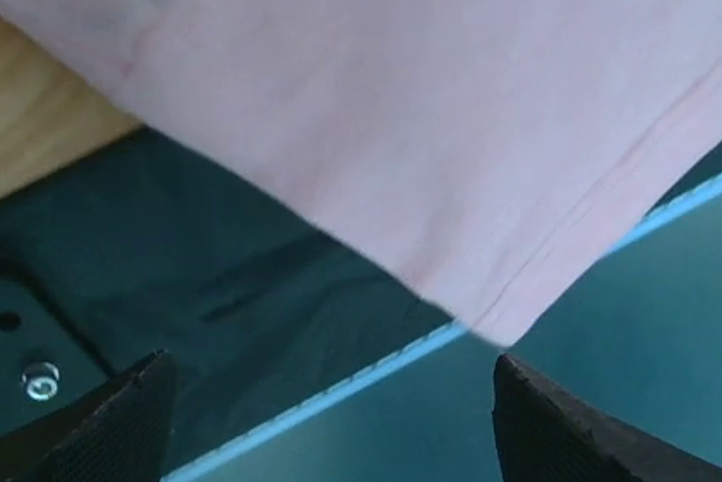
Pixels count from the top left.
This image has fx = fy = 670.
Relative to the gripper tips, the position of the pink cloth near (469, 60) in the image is higher.
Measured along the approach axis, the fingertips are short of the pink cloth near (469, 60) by 9 cm.
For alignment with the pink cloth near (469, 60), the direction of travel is right.
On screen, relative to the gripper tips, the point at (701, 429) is lower.
